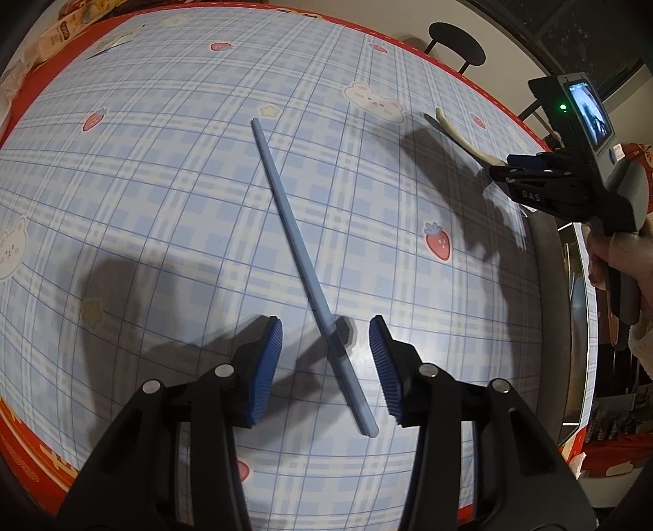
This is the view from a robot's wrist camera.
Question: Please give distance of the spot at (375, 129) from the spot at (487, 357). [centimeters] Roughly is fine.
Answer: 21 centimeters

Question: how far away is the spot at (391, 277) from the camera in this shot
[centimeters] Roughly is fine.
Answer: 15 centimeters

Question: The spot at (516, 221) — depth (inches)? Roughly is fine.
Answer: 9 inches

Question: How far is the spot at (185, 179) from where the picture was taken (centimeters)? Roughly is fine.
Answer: 14 centimeters

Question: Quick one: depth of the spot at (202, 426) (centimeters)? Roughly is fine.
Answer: 5 centimeters

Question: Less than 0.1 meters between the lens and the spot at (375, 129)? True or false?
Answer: false

